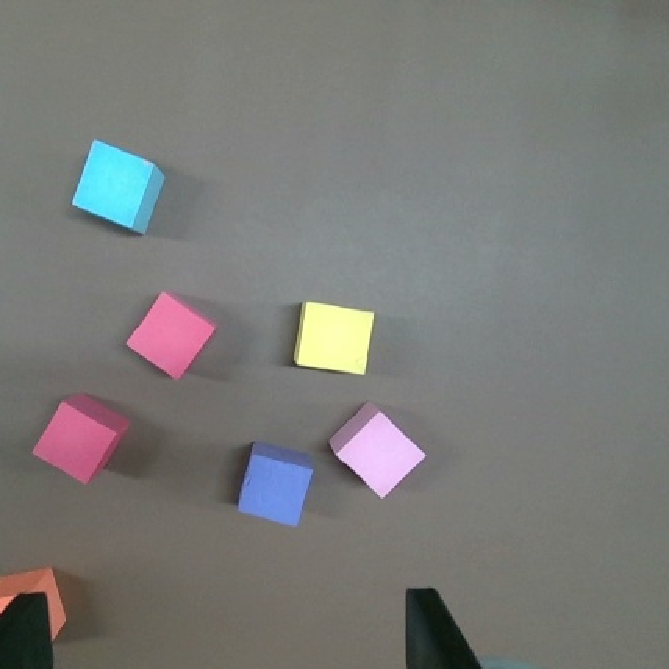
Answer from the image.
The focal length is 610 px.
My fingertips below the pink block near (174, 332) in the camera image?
Yes.
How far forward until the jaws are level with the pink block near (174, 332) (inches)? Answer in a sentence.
Counting only the direction the gripper points, the pink block near (174, 332) is ahead of the jaw tips by 15.7 inches.
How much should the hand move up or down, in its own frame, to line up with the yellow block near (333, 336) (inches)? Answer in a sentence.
In the gripper's own frame, the vertical correction needed to align with the yellow block near (333, 336) is 2.0 inches up.
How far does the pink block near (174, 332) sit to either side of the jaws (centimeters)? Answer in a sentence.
The arm's lateral step to align the jaws with the pink block near (174, 332) is 7.2 centimeters left.
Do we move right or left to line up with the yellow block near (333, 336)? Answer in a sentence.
With the gripper as reference, the yellow block near (333, 336) sits to the right.
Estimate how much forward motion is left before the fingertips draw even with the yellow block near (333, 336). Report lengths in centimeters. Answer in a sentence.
The remaining forward travel before the fingers are even with the yellow block near (333, 336) is 39.6 centimeters.
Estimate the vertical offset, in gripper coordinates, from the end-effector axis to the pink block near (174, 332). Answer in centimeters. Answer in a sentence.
The up/down move of the end effector in its own frame that lines it up with the pink block near (174, 332) is 5.5 centimeters up.
